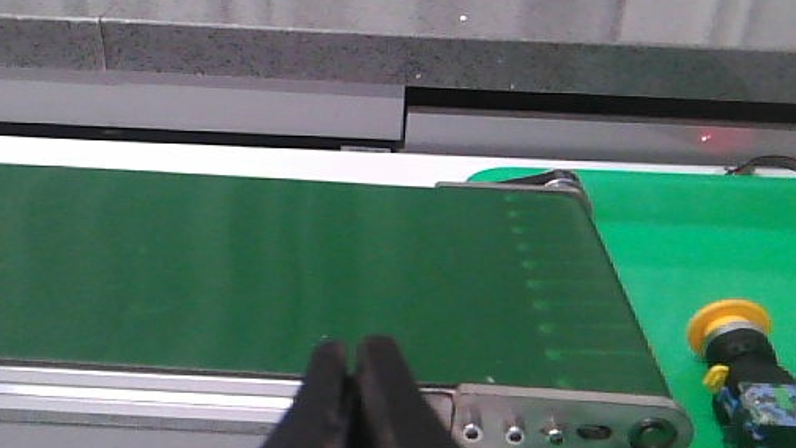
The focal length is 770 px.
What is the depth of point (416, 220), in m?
0.37
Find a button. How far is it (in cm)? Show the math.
Pixel: (752, 382)
Edges: (716, 420), (788, 372)
Apparent size = √((788 − 716)² + (420 − 372)²) = 87 px
Real size ≈ 3.7 cm
Depth = focal length × real size / apparent size = 770 × 3.7 / 87 = 32.7 cm
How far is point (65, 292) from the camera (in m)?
0.31
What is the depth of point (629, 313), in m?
0.31
